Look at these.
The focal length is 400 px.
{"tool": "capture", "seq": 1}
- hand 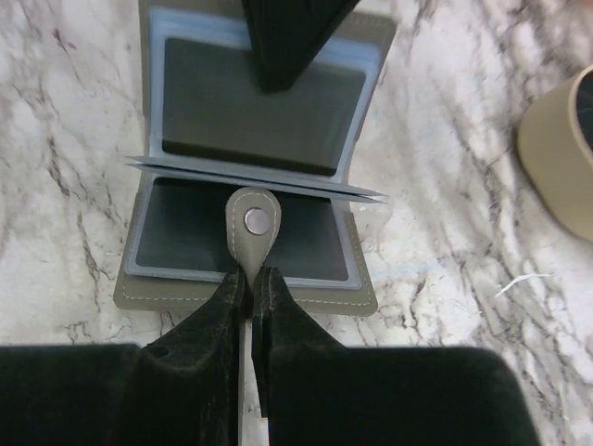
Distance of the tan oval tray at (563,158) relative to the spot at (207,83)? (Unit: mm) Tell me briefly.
The distance is about 193 mm.
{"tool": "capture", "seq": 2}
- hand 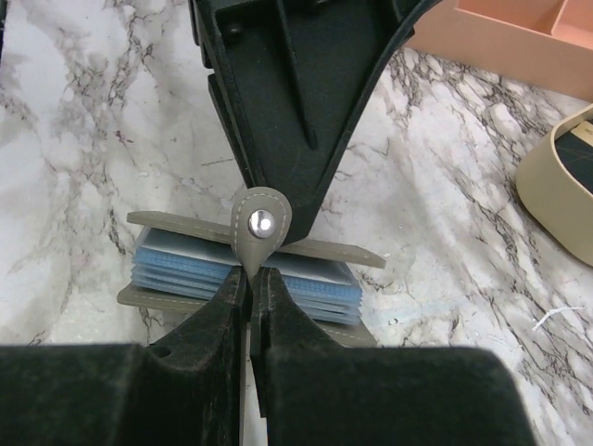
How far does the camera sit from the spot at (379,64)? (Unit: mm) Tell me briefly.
The camera is 136 mm from the spot at (379,64).
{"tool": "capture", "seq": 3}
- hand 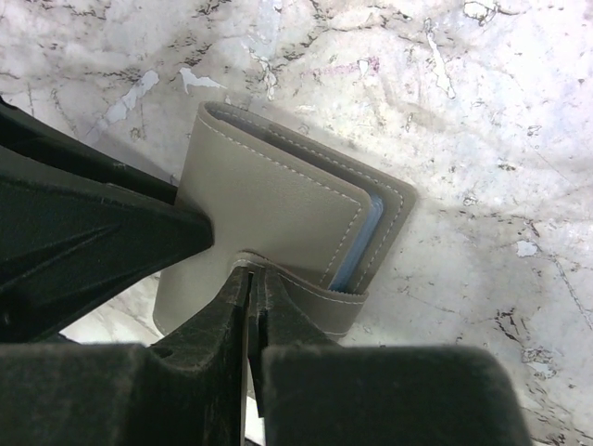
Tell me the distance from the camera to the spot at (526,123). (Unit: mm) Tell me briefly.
That's 120 mm.
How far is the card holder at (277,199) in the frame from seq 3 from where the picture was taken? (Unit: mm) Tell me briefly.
It's roughly 136 mm from the lens.
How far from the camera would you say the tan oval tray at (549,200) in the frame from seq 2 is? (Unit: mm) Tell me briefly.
Depth: 259 mm.
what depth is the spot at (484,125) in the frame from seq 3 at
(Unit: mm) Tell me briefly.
Close to 124 mm.
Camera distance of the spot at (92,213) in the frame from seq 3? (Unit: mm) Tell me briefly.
I'd say 124 mm.
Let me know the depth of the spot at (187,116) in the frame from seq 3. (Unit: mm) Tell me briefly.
Estimated at 160 mm.
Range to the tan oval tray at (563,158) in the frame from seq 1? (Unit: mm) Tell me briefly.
Approximately 224 mm.
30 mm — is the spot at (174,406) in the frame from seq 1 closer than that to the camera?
no
